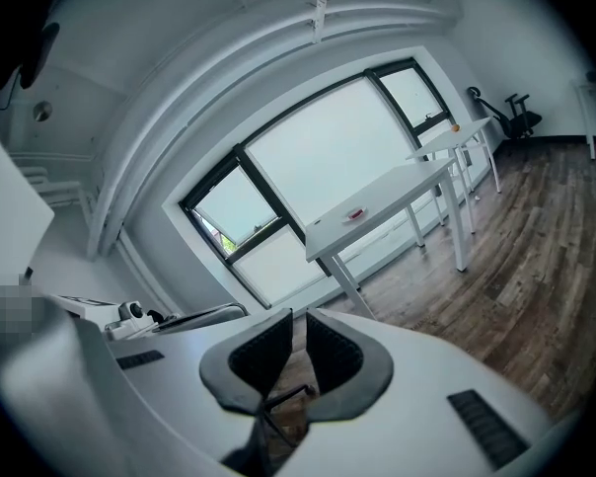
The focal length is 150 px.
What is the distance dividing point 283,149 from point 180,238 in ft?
4.428

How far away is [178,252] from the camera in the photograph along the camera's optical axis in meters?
1.285

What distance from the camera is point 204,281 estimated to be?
1380 mm

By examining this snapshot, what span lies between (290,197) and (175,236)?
48.72 inches

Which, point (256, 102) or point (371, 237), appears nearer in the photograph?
point (256, 102)

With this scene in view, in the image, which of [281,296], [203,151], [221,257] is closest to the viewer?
[203,151]

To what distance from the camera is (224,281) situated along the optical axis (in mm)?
1443

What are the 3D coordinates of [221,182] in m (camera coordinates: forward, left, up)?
(1.426, 0.817, 0.596)

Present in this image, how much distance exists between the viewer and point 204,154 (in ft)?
3.377

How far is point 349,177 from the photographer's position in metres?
1.408

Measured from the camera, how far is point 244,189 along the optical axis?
1.504 metres

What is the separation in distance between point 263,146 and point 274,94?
512 mm

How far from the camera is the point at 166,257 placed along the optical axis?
1.307 m

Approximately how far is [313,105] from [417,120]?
1235mm

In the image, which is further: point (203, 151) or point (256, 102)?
point (203, 151)

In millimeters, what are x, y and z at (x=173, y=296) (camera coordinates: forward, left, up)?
(1462, 1532, -732)

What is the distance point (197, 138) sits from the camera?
3.230ft

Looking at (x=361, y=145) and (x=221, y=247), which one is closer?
(x=361, y=145)

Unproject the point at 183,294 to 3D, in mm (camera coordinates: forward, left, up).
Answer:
(1449, 1348, -674)

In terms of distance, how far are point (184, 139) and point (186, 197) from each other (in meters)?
0.655

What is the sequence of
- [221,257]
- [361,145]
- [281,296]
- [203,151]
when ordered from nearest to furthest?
[203,151], [361,145], [221,257], [281,296]

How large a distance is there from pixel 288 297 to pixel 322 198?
1.231 m

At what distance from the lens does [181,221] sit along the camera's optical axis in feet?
4.290
